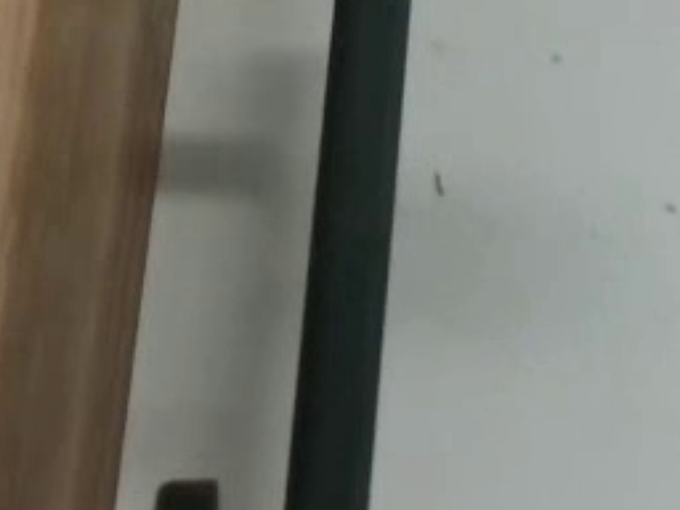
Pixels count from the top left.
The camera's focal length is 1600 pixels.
Determine whether pixel (131, 399) is located at a distance greater than 16 centimetres from the camera.
yes
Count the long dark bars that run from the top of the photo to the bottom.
There is one long dark bar.
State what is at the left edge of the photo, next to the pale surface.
A brown, wood-like strip is next to the pale surface at the left edge.
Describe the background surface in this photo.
A plain, pale grey surface
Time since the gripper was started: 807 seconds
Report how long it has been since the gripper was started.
807 seconds
is the spot seen at (343, 216) more distant from the lens than pixel (120, 391)
no
